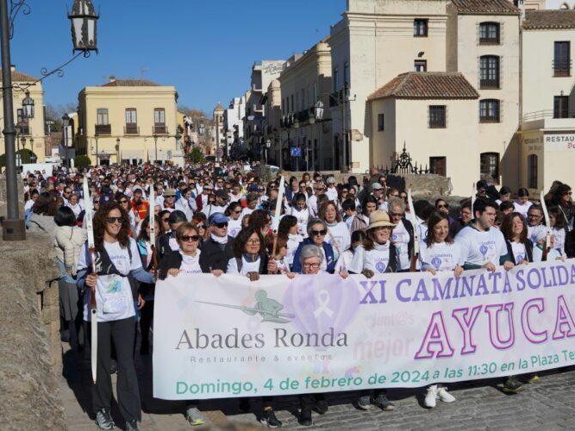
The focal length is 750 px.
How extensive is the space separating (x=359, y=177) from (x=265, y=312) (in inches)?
897

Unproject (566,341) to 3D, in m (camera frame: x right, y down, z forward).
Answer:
(2.71, 1.22, 7.26)

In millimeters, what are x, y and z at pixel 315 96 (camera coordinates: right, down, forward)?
(1877, -8121, 51140)

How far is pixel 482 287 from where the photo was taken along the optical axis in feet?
22.6

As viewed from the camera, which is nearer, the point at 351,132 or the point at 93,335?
the point at 93,335

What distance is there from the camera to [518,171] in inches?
1635

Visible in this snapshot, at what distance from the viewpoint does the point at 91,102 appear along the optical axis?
246 ft

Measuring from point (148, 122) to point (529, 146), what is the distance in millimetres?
45269

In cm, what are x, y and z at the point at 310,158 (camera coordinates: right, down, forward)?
(160, -395, 5177)

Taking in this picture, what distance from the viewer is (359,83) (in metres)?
39.9

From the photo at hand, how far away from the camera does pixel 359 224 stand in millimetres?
11068

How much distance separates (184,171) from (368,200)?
34074mm

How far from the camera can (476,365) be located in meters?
6.82

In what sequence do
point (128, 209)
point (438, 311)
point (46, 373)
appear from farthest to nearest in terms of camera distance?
point (128, 209), point (438, 311), point (46, 373)

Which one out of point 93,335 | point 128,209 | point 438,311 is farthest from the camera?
point 128,209

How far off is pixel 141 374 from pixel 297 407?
1784mm

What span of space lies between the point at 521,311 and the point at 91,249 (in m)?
3.96

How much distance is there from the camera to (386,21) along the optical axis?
131 feet

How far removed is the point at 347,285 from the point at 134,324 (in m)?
1.82

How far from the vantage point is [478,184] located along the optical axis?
15.5 meters

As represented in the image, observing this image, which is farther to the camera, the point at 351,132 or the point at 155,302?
the point at 351,132

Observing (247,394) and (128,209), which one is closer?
(247,394)

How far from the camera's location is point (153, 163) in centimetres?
7238
